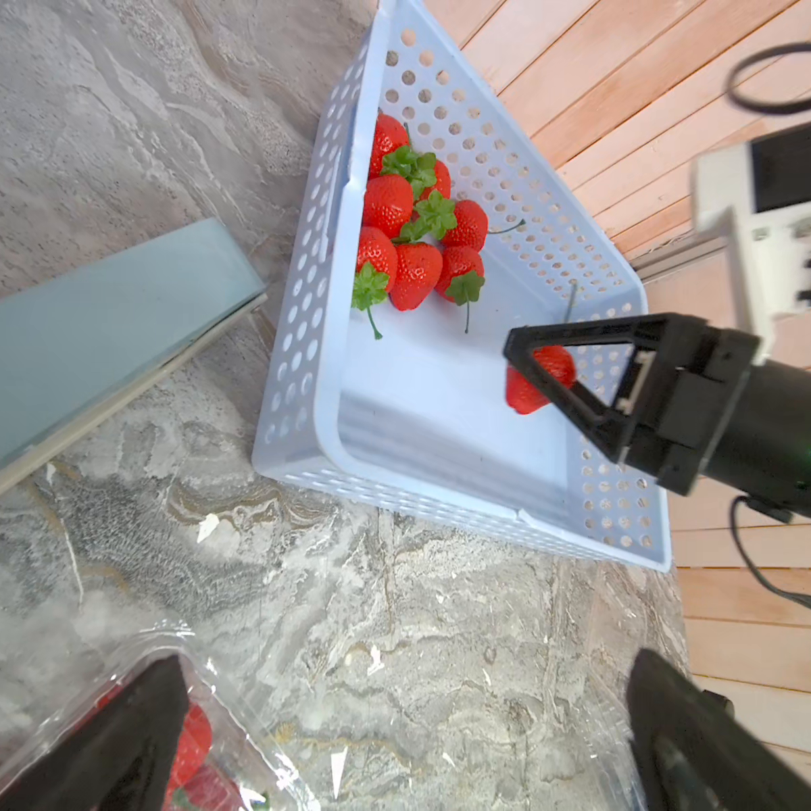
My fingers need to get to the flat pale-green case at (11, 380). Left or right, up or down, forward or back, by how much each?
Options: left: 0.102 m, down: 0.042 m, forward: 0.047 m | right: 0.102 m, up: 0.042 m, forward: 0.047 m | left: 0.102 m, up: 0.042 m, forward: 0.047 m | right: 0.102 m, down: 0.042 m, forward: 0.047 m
left: 0.102 m, up: 0.042 m, forward: 0.047 m

